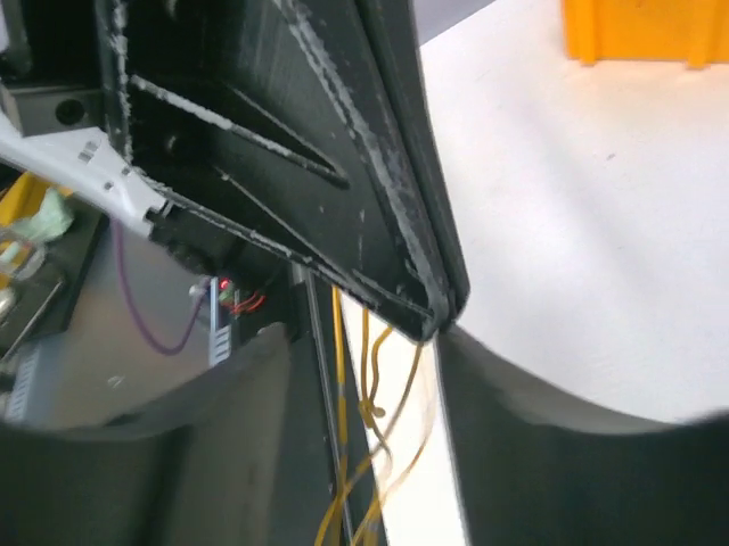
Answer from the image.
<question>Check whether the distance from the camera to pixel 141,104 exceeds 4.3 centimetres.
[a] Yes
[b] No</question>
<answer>a</answer>
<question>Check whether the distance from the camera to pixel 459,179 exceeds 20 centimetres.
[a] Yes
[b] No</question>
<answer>a</answer>
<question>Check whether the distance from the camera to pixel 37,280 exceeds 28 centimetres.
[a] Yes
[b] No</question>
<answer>a</answer>
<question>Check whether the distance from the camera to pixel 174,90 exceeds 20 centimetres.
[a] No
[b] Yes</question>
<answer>a</answer>
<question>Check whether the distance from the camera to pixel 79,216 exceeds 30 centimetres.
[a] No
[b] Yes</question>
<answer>b</answer>
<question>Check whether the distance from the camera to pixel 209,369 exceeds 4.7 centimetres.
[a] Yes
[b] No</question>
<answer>a</answer>
